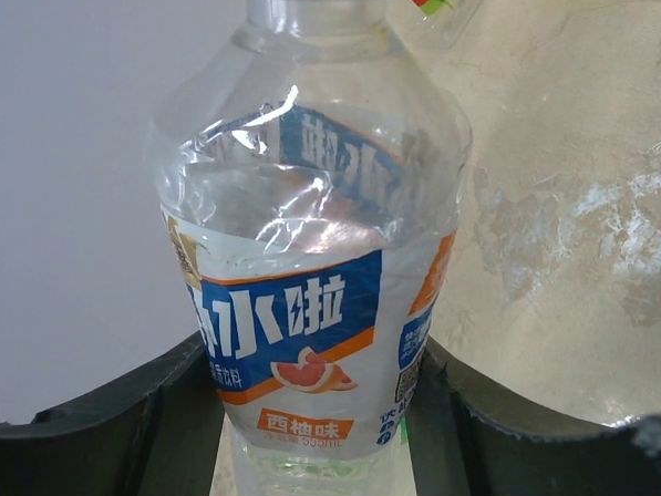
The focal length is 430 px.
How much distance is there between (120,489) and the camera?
0.068 meters

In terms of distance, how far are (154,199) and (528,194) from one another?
0.466 m

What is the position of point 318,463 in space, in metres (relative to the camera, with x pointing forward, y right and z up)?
(0.117, -0.003, -0.059)

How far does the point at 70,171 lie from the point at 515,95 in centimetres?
49.4

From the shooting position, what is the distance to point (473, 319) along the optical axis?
1.121 ft

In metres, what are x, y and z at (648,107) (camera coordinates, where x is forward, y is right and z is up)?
(0.278, 0.209, 0.092)

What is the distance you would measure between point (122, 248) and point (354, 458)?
21.54 inches

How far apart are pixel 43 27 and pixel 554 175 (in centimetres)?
52.9

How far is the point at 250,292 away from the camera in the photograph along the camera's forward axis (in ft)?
0.267

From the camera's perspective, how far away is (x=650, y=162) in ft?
0.891

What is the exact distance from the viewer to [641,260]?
0.265 m

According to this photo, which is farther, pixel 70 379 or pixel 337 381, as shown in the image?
pixel 70 379

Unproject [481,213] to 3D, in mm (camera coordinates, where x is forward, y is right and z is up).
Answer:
(354, 124, 29)

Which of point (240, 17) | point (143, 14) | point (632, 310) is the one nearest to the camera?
point (632, 310)

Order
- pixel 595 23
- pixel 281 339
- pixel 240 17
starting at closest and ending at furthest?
pixel 281 339, pixel 595 23, pixel 240 17

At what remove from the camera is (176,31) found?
540 mm

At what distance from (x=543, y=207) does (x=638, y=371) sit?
0.126 metres

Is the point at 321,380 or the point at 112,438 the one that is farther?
the point at 321,380

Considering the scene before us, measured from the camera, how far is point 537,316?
1.004 ft

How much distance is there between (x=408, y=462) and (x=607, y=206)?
25.5 cm

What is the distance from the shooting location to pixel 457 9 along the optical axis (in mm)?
383

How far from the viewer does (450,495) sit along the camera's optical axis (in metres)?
0.077

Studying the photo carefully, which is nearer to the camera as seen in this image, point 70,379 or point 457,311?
point 457,311
